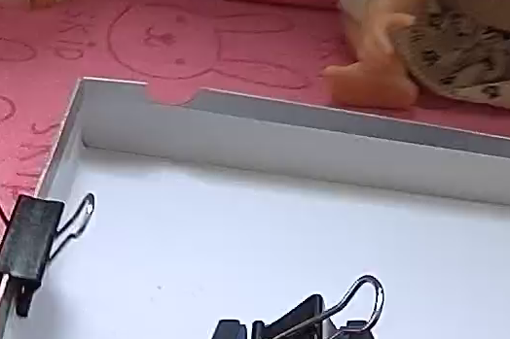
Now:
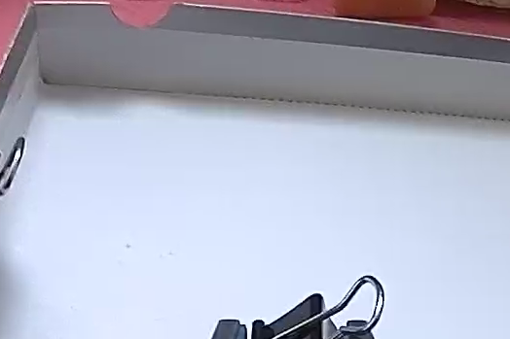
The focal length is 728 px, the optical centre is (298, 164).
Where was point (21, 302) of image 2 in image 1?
[72, 327]
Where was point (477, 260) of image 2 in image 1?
[442, 314]
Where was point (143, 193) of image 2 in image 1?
[171, 245]
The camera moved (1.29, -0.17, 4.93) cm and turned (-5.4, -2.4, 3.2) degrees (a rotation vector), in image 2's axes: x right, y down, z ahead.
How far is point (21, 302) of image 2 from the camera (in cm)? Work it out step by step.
Match in image 1: (72, 327)
Lens distortion: too large to triangulate
Depth ≈ 18.4 cm
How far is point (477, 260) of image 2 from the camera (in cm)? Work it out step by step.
Match in image 1: (442, 314)
Lens distortion: too large to triangulate
Depth ≈ 22.1 cm
